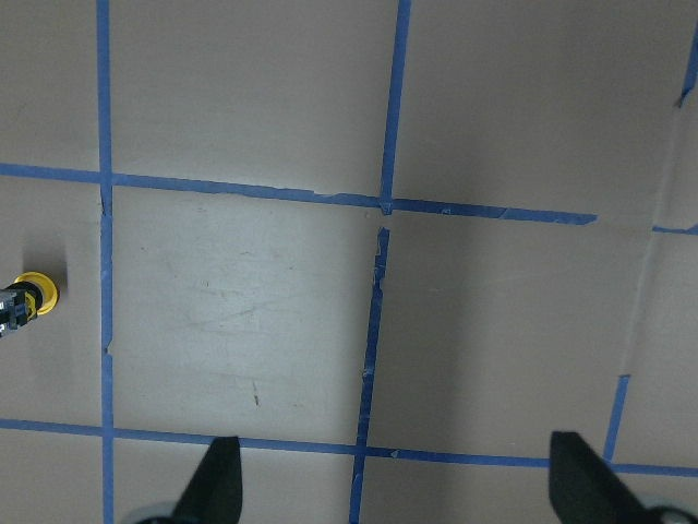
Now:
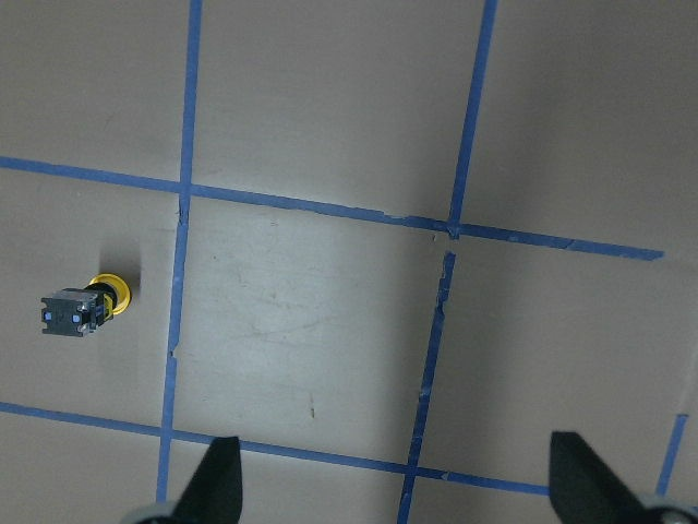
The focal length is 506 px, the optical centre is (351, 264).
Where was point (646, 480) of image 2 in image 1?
[593, 444]
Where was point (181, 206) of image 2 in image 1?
[103, 197]
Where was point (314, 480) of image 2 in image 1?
[264, 469]
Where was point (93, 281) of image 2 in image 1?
[16, 280]
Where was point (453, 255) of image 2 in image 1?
[387, 231]
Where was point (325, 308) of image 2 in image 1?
[261, 293]
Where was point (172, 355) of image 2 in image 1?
[107, 352]
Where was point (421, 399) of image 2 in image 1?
[365, 378]
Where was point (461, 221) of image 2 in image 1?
[393, 195]
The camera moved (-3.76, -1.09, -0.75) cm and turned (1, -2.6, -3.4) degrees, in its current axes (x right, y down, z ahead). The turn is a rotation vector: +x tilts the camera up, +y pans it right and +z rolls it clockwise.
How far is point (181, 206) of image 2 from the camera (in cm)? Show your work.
In image 1: (103, 197)
Lens distortion: small
Without the rotation = (103, 197) rotated by (-1, 2.6, 3.4) degrees = (135, 194)
Shift in x = 135 - 181 = -46 px
Pixels from centre = 135 - 351 = -216 px
Depth = (focal length * move right - pixels from centre * move ahead) / shift = (506 * (-3.76) - (-216) * (-0.75)) / (-46) = (-1902.56 - 162) / (-46) = -2064.56 / (-46) = 44.9 cm
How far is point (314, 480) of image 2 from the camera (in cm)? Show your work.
In image 1: (264, 469)
Lens distortion: small
Without the rotation = (264, 469) rotated by (-1, 2.6, 3.4) degrees = (275, 473)
Shift in x = 275 - 314 = -39 px
Pixels from centre = 275 - 351 = -76 px
Depth = (focal length * move right - pixels from centre * move ahead) / shift = (506 * (-3.76) - (-76) * (-0.75)) / (-39) = (-1902.56 - 57) / (-39) = -1959.56 / (-39) = 50.2 cm
